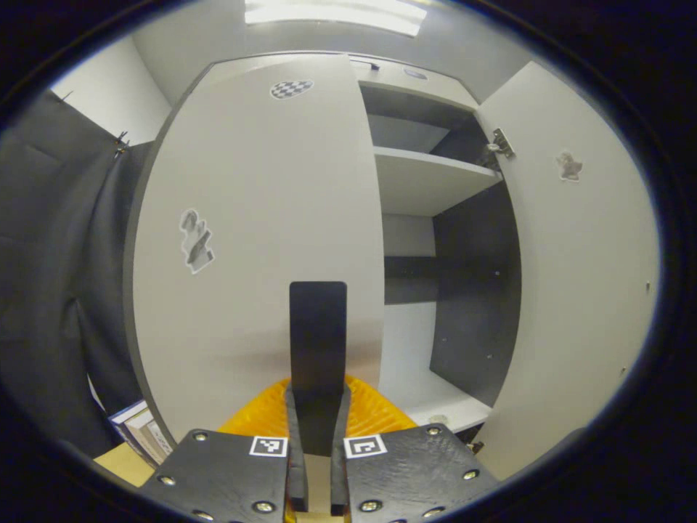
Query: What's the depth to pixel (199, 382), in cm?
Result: 13.5
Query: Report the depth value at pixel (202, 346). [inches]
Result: 5.6
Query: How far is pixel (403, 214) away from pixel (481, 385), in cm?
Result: 44.9
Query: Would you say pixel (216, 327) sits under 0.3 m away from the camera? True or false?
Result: true
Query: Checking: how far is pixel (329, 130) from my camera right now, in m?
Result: 0.182
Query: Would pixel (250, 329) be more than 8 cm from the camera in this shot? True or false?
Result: true
